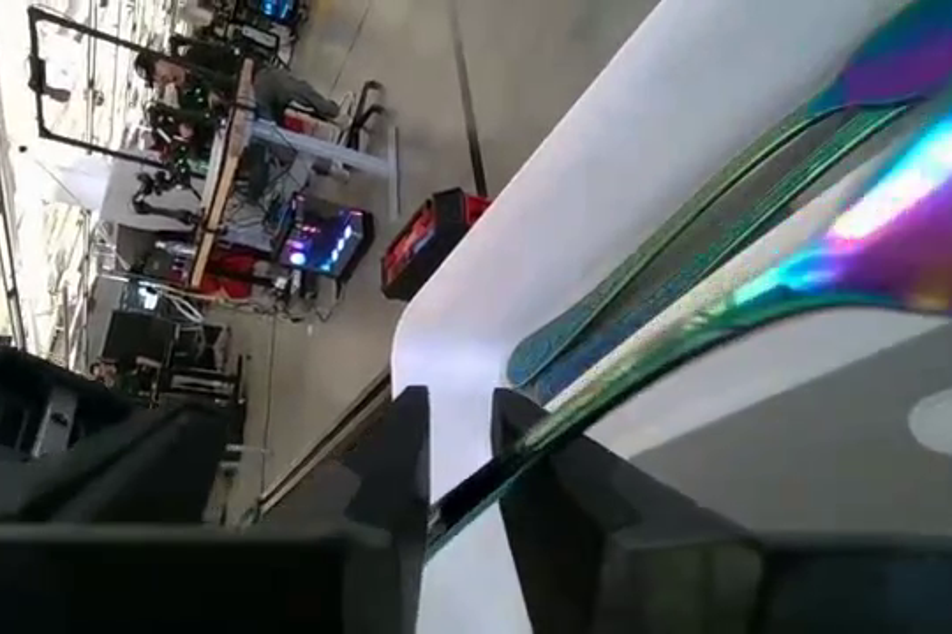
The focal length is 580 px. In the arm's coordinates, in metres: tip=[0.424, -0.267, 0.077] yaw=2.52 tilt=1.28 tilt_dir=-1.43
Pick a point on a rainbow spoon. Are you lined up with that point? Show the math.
Rainbow spoon: at (908, 60)
Spot straight below the gripper: (750, 441)
Offset right in the picture ≈ 0.055 m
Offset up in the picture ≈ 0.069 m
Picture right, in the arm's axes = (cos(yaw), sin(yaw)) = (cos(2.52), sin(2.52)) = (-0.813, 0.582)
Picture up, in the arm's axes = (-sin(yaw), cos(yaw)) = (-0.582, -0.813)
Move = offset right · picture right + offset up · picture up = 0.055 · (-0.813, 0.582) + 0.069 · (-0.582, -0.813) = (-0.085, -0.024) m
Goal = tip + move = (0.424, -0.267) + (-0.085, -0.024) = (0.339, -0.291) m
Length of the move = √((-0.085)² + (-0.024)²) = 0.088 m
Lined up (within 0.02 m)? 0.088 ≥ 0.02, so no
